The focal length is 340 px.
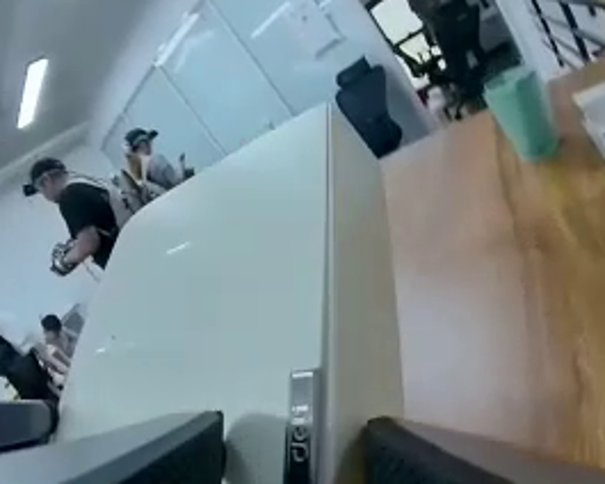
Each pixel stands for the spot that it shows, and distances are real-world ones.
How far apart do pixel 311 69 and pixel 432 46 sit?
9.474 feet

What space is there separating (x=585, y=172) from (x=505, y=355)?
0.249m

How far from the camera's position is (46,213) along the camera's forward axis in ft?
13.908

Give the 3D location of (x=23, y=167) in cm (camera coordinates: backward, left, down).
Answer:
(-406.2, 400.2, -108.9)

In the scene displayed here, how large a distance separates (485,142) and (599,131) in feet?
0.798

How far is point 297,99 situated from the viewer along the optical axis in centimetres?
310.8

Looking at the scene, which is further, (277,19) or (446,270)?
(277,19)

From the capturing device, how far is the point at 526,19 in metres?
1.945

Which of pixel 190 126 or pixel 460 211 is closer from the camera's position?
pixel 460 211

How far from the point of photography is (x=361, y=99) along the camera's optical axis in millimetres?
2543

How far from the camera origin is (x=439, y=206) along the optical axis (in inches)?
19.03

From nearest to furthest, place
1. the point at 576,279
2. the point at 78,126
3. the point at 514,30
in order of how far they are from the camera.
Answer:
1. the point at 576,279
2. the point at 514,30
3. the point at 78,126

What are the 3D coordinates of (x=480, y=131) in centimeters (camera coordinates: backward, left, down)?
(-58.8, -33.4, -20.8)

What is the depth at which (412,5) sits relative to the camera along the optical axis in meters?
3.773

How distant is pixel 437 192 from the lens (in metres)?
0.521

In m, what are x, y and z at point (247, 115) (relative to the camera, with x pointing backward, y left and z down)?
(-3.438, 0.569, -1.328)

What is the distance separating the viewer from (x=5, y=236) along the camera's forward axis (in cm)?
383.9

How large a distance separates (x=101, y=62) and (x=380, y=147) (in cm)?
379.3

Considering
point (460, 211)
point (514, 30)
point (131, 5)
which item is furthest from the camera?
point (131, 5)

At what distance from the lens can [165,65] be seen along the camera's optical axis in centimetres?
345.6

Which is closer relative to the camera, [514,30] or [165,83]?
[514,30]

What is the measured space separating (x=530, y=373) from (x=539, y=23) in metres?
3.530

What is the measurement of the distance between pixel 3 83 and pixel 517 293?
532.1cm
